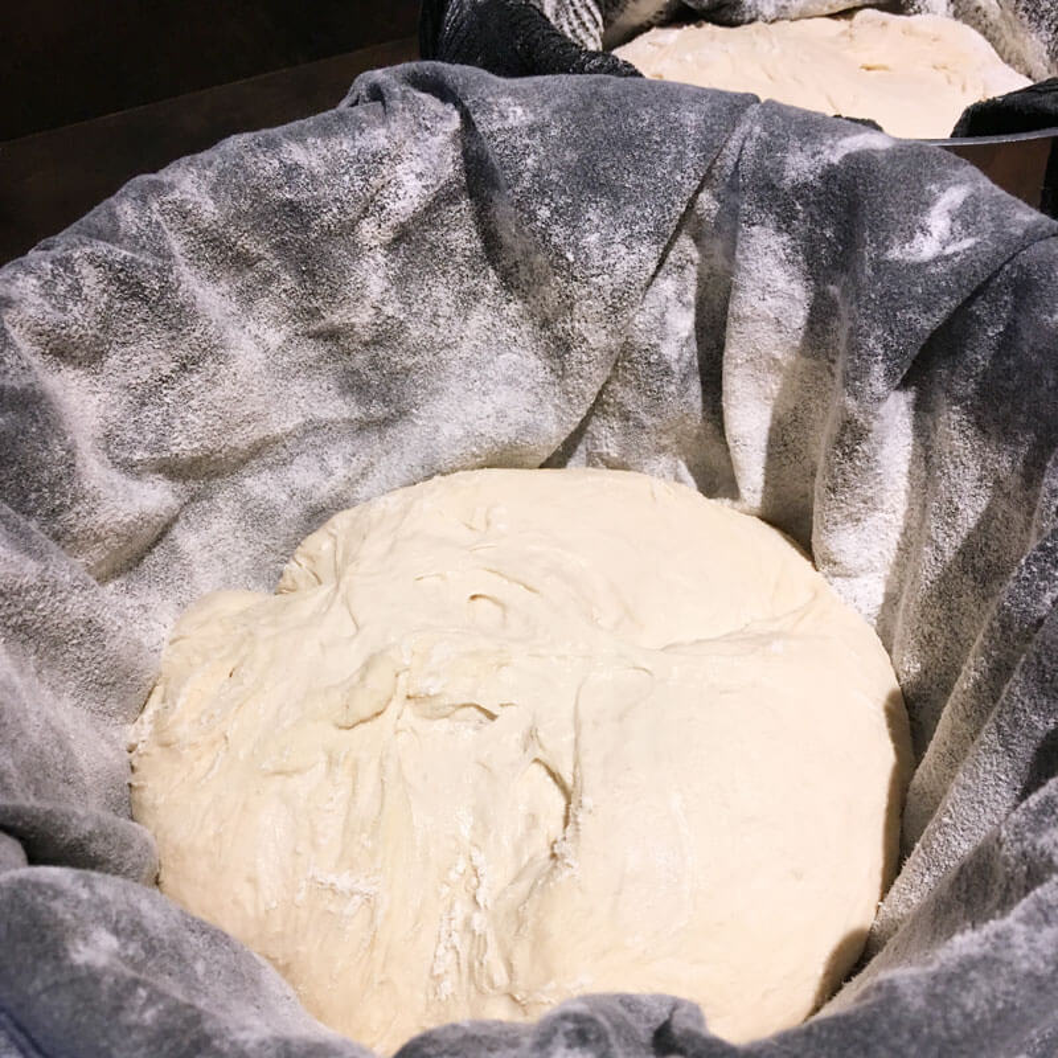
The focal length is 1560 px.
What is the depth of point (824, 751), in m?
0.378
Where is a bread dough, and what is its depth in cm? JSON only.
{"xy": [841, 68], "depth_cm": 59.2}
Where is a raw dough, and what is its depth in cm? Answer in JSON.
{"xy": [529, 761], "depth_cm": 37.4}
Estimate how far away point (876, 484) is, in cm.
40.3
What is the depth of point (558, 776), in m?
0.371
